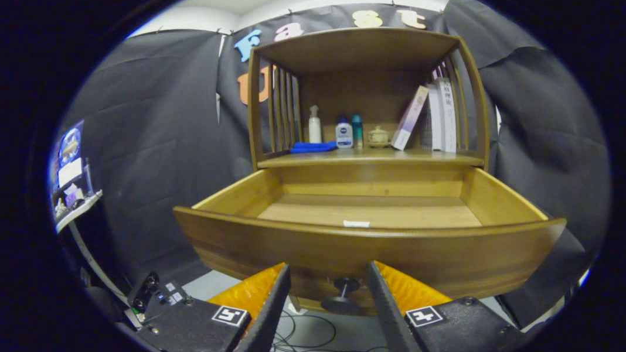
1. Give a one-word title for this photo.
Furniture
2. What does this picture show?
A wide-angle view shows a gripper with orange fingers in front of a wooden cabinet with an open drawer, with bottles and books on the shelf above.
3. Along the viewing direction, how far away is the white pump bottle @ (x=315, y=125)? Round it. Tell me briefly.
Roughly 69 cm.
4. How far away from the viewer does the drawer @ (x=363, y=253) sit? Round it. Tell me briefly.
Somewhere near 14 cm.
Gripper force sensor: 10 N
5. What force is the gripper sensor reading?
The gripper force sensor reads 10 N.
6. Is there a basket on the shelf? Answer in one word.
No
